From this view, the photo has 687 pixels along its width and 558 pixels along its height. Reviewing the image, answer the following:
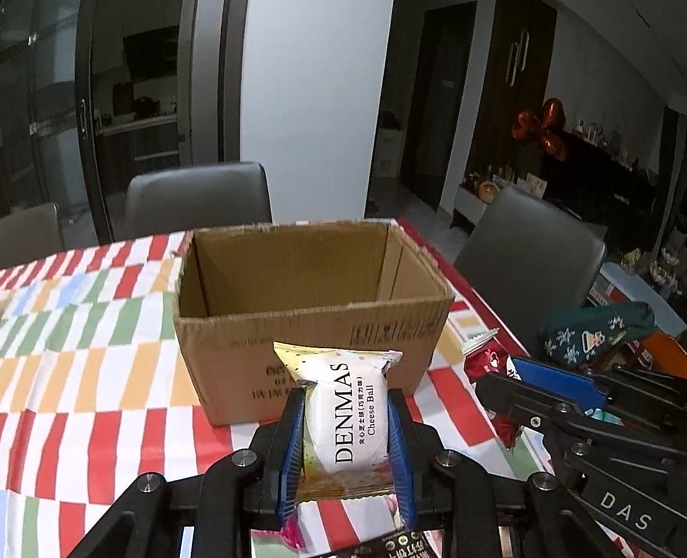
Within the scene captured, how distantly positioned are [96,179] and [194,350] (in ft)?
5.06

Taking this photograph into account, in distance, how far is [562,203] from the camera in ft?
8.15

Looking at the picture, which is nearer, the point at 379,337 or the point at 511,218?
the point at 379,337

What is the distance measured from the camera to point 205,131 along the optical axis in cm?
131.3

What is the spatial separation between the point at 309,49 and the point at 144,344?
1.26 m

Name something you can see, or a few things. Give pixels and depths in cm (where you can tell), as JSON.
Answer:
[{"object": "open cardboard box", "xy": [313, 316], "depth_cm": 23.4}, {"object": "white cheese ball packet", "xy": [350, 422], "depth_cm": 9.9}, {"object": "desk", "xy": [60, 379]}]

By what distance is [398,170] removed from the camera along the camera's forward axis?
11.802ft

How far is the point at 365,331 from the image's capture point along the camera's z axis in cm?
25.8

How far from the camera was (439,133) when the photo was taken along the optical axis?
2.81m

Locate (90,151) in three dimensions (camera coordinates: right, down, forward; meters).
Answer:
(-1.176, -0.643, 1.088)

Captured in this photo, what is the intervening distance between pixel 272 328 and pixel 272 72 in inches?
49.87

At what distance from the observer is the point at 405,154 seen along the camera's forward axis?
347.6 cm

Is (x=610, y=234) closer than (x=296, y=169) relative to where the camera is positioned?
No

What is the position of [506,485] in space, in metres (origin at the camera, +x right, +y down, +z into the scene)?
(0.044, 0.054, 0.066)

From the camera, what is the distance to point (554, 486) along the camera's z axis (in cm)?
5.7

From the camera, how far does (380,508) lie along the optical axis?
240 millimetres

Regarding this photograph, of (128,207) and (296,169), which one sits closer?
(128,207)

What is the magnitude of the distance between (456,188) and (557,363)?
7.411 ft
